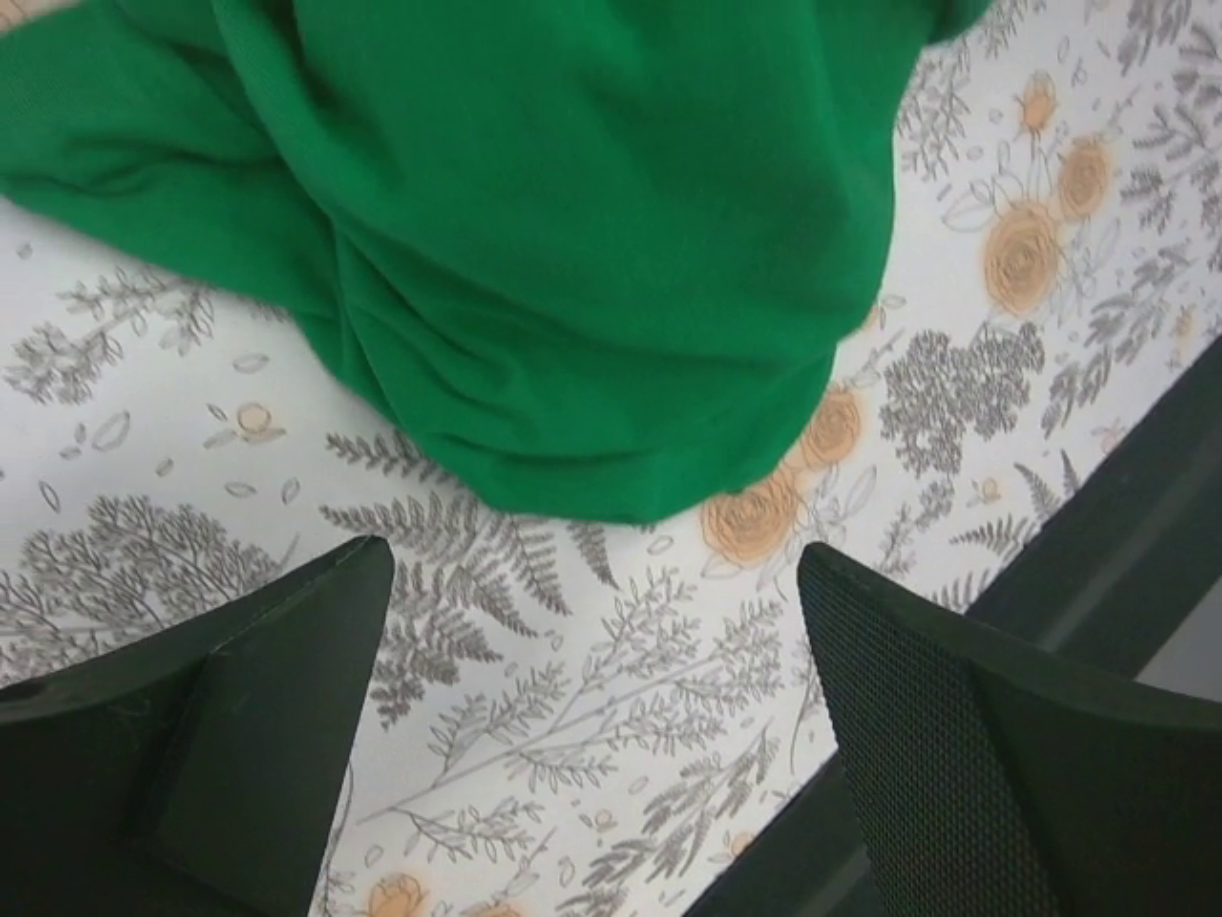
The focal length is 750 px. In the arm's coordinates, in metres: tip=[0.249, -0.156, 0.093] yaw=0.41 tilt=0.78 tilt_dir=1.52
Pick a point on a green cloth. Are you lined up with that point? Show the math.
Green cloth: at (579, 234)
Where the gripper would land, going straight down: (508, 496)
Gap right in the picture ≈ -0.006 m (as if seen from straight overhead; perspective puts the point's pixel right of the landing spot)
Gap up in the picture ≈ 0.061 m
Picture right, in the arm's axes = (cos(yaw), sin(yaw)) = (cos(0.41), sin(0.41)) = (0.917, 0.399)
Picture up, in the arm's axes = (-sin(yaw), cos(yaw)) = (-0.399, 0.917)
Move = gap right × picture right + gap up × picture up = -0.006 × (0.917, 0.399) + 0.061 × (-0.399, 0.917) = (-0.030, 0.054) m
New position = tip + move = (0.249, -0.156) + (-0.030, 0.054) = (0.219, -0.102) m
Length of the move = √((-0.030)² + 0.054²) = 0.062 m
Lined up (within 0.02 m)? 0.062 ≥ 0.02, so no
